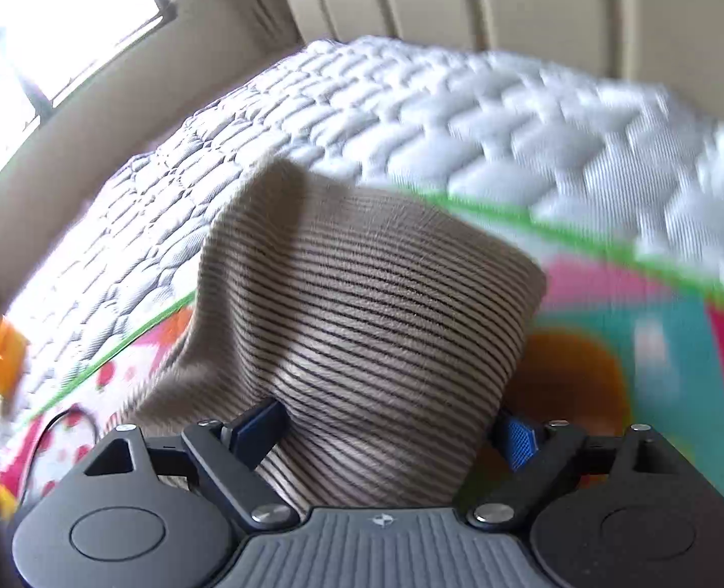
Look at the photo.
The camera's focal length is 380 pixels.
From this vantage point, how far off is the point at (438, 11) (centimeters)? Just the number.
41.7
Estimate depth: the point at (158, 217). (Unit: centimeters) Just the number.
43.6
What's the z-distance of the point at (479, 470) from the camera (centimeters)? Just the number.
13.8
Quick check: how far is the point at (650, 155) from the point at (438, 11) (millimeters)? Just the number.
367
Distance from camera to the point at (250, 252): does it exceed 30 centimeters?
nope
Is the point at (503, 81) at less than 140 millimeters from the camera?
nope
